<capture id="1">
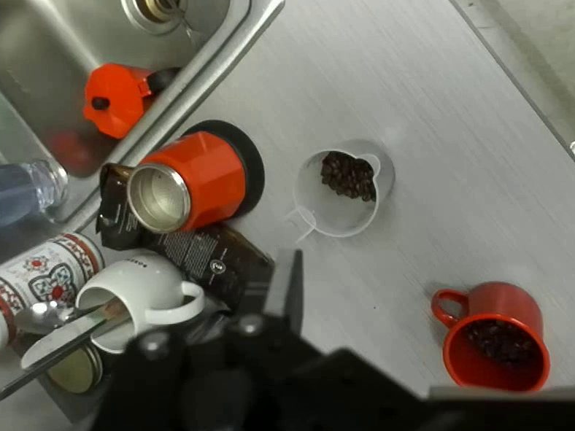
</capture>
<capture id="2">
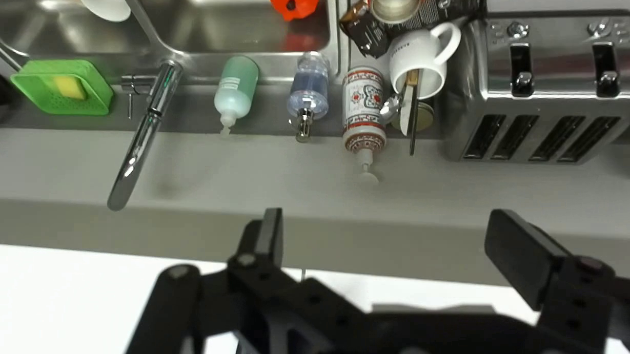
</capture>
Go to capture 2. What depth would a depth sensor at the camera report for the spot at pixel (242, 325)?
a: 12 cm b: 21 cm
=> a
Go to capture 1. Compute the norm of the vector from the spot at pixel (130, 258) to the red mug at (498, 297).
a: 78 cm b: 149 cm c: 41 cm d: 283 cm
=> c
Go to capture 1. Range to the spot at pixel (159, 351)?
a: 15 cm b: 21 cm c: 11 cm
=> c
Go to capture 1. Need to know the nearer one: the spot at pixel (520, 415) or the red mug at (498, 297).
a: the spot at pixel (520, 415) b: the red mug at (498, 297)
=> a
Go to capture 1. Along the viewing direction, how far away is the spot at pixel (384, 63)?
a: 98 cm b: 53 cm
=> b
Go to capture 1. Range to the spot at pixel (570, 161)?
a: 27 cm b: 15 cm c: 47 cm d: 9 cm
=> c
